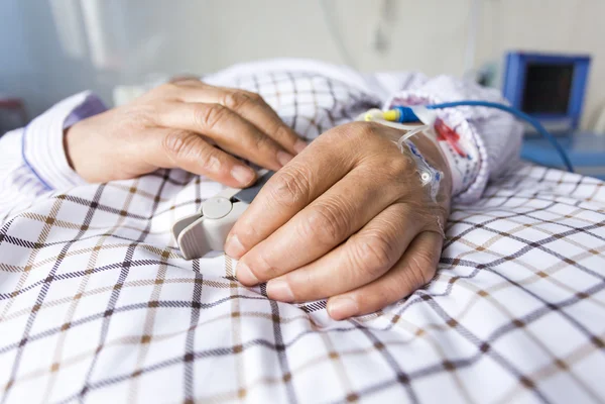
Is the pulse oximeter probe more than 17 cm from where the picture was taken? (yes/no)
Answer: Yes.
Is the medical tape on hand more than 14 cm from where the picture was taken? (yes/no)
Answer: Yes.
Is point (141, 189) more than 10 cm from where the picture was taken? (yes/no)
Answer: Yes.
